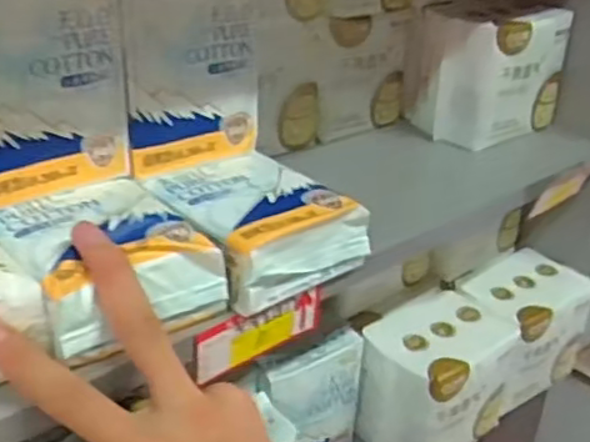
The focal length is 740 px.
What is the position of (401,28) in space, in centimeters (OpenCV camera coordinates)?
(9.2, -16.6, 63.8)

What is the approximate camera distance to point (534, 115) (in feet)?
2.220

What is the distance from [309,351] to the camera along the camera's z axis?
574mm

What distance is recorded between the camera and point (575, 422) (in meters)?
1.142

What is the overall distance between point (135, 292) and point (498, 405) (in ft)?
1.404

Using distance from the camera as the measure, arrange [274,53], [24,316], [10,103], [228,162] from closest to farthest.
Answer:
[24,316]
[10,103]
[228,162]
[274,53]

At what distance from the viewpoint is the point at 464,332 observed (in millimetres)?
631

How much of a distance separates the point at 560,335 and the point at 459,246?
131 mm

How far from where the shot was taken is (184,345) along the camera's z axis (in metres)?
0.392

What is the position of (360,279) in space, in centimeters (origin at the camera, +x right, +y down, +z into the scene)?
(5.5, 4.9, 62.7)

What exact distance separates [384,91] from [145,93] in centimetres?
28.6

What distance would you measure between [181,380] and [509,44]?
16.20 inches

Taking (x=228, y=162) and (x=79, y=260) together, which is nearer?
(x=79, y=260)

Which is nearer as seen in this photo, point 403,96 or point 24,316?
point 24,316

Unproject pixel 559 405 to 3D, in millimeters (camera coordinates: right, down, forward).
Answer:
(402, 280, 1128)

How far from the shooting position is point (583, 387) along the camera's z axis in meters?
1.116

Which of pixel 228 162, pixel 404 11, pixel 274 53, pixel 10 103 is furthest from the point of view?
pixel 404 11

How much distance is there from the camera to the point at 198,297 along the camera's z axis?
37.9cm

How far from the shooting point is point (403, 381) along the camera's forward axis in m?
0.583

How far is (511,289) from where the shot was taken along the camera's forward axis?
69.9 cm

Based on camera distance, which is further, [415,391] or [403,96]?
[403,96]

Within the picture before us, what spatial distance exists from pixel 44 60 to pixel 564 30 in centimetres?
46.3

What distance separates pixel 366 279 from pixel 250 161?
194 mm
